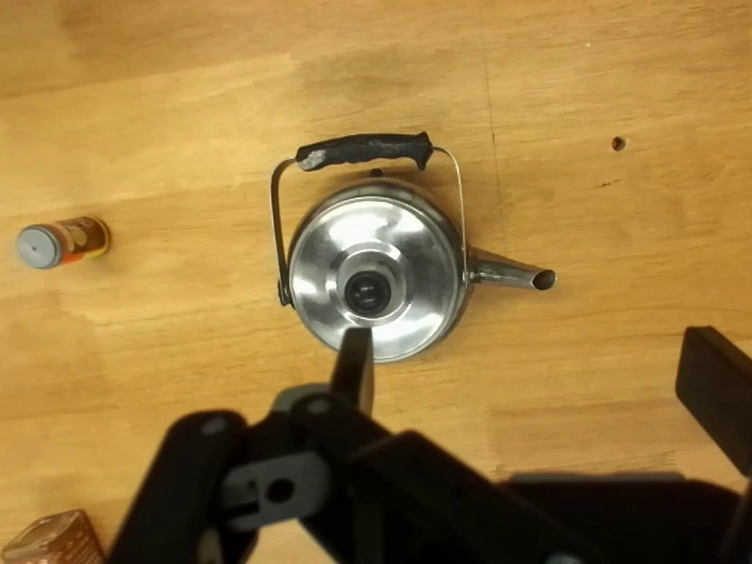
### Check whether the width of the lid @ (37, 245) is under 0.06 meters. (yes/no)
yes

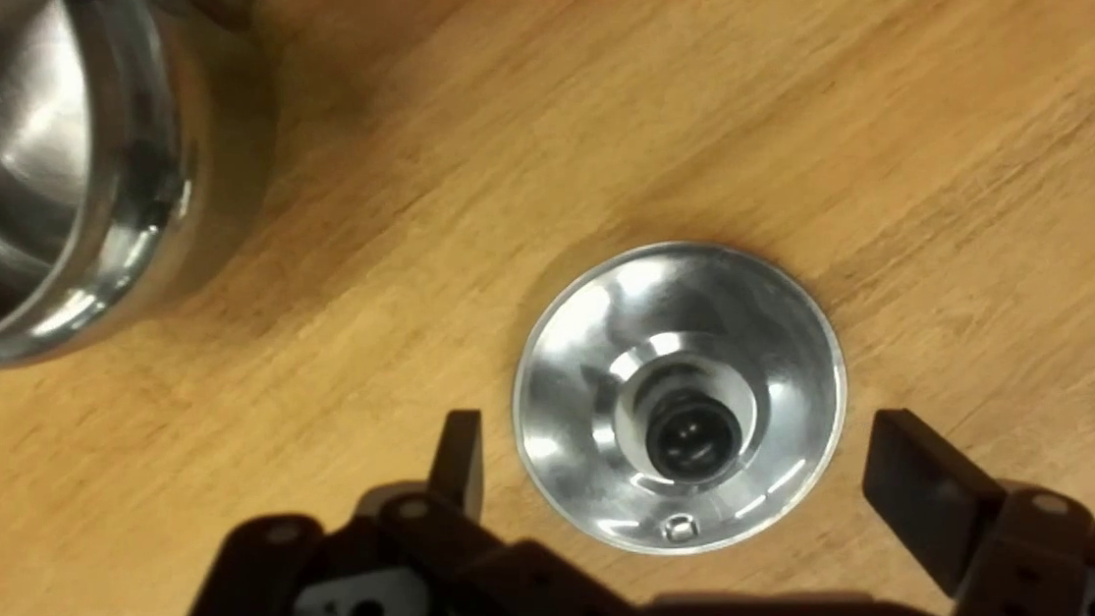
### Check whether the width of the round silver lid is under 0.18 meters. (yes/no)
yes

